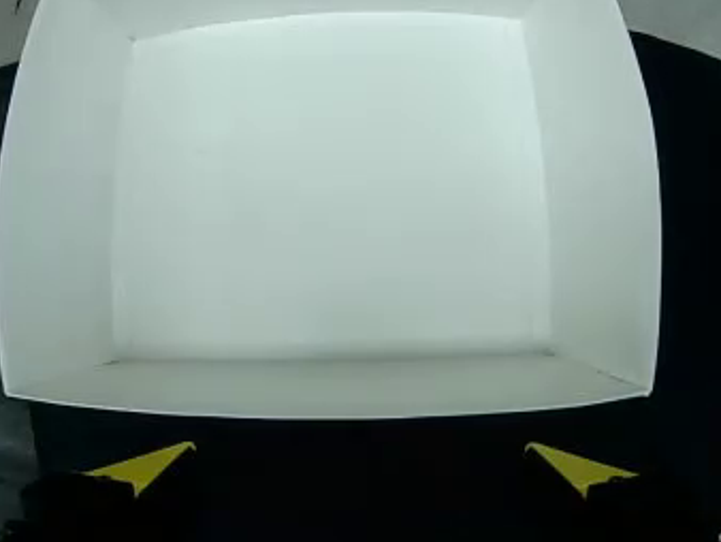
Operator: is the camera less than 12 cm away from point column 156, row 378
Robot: no
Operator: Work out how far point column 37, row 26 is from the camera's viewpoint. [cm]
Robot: 21.4
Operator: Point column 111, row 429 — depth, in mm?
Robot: 343
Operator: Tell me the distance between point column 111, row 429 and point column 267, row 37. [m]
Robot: 0.373
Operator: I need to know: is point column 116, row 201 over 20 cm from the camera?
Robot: yes
